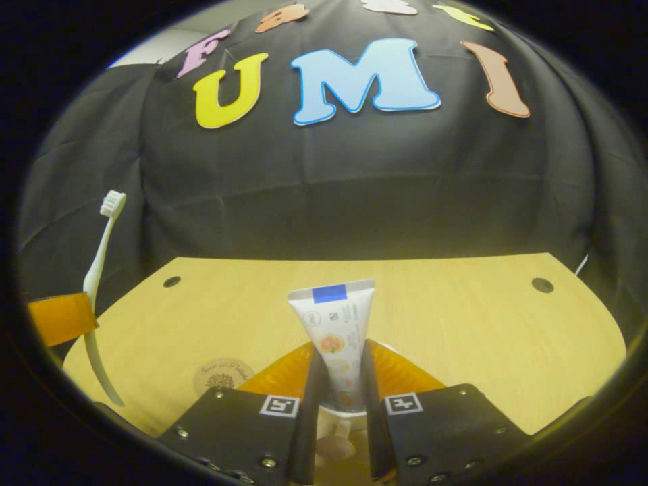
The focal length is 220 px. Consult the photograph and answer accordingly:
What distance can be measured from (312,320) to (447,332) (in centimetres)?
21.4

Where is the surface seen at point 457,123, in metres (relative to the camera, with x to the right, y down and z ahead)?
(0.300, -0.319, 0.356)

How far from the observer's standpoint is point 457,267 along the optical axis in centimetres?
35.9

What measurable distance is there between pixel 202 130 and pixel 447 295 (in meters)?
0.88

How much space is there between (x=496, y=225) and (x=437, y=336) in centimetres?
38.2

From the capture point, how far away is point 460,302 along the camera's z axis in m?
0.27

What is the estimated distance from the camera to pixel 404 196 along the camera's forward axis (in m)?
0.46

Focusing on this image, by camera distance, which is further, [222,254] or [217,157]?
[222,254]

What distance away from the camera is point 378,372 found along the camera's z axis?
0.301 feet

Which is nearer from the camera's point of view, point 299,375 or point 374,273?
point 299,375

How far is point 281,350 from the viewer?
0.794ft

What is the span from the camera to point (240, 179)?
58.5 centimetres

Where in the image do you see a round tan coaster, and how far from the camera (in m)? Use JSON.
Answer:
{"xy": [222, 375], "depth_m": 0.197}

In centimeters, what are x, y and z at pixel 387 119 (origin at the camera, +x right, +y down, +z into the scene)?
(13.9, -32.8, 41.3)

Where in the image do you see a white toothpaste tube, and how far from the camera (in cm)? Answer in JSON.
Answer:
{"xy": [333, 324], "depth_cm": 11.0}

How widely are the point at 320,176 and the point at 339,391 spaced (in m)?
0.49

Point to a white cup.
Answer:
(336, 416)

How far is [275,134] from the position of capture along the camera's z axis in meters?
0.52

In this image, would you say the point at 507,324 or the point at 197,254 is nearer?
the point at 507,324

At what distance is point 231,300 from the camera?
0.36m
